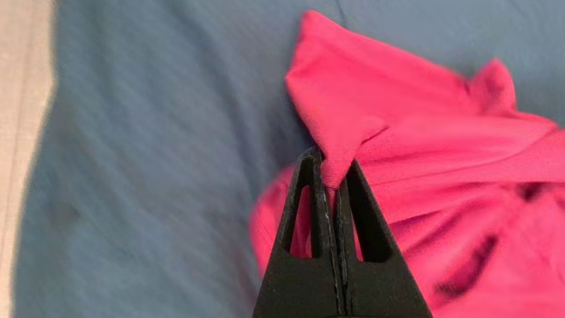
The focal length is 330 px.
In the actual world, the surface at (247, 63) is how far from the surface at (97, 269)?
Answer: 151 millimeters
Has the surface at (167, 214) got more than 80 millimeters of space between it and the camera?
Answer: yes
Given the surface at (517, 34) and the surface at (245, 111), return the one closer to the camera.
Answer: the surface at (245, 111)
Say the depth of the surface at (247, 63).
Answer: 218 millimeters
Based on this photo, what's the distance between the surface at (517, 34) and the surface at (245, 111)?
Answer: 229 millimeters
depth from camera for the surface at (527, 51)
Answer: 257 millimeters
